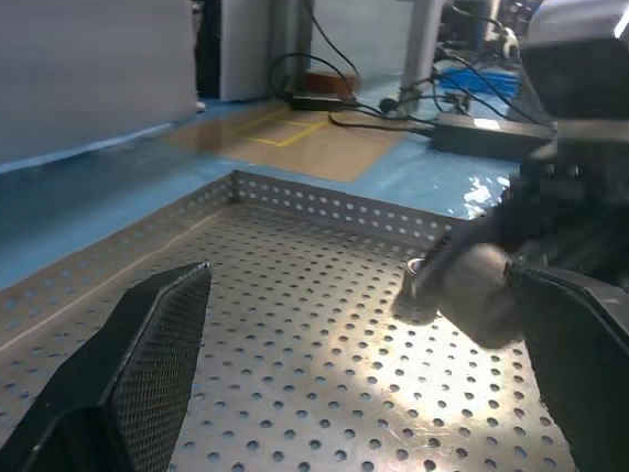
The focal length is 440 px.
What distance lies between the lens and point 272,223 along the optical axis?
17.90 inches

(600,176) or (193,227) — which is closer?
(600,176)

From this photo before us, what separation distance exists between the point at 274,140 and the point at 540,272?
674 mm

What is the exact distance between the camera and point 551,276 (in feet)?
0.282

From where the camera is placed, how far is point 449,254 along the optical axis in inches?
7.78

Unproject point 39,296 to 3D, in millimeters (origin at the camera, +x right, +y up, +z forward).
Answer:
(-188, -42, 290)

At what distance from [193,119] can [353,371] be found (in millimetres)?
671

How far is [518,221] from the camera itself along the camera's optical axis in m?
0.190

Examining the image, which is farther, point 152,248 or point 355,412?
point 152,248

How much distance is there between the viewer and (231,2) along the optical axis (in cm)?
85.1

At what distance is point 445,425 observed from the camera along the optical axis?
0.244 m

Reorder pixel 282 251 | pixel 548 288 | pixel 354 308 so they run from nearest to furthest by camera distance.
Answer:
pixel 548 288
pixel 354 308
pixel 282 251

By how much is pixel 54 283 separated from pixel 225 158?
1.203 feet

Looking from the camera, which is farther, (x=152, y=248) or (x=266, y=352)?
(x=152, y=248)

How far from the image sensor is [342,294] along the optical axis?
352 millimetres

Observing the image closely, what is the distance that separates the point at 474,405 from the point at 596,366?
210mm

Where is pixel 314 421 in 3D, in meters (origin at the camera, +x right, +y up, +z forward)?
(0.000, -0.104, 0.240)

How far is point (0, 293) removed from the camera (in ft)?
0.859

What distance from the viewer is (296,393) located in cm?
25.7

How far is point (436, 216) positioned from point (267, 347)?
0.726 feet

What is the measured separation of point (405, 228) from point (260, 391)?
239mm

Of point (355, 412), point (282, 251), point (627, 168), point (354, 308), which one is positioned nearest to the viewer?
point (627, 168)

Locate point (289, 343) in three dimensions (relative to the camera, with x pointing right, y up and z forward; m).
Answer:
(-0.017, -0.074, 0.295)
